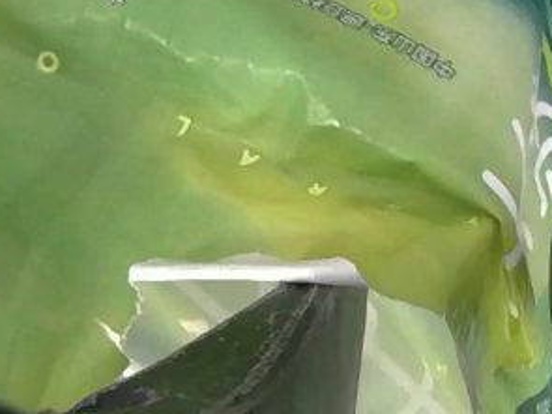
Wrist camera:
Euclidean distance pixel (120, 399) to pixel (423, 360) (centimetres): 6.3
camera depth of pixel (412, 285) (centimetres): 12.8
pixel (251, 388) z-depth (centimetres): 8.2
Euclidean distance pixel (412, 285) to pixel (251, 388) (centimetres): 5.2
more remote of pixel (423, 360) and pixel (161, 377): pixel (423, 360)
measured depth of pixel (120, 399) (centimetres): 8.2
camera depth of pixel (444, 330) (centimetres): 12.8
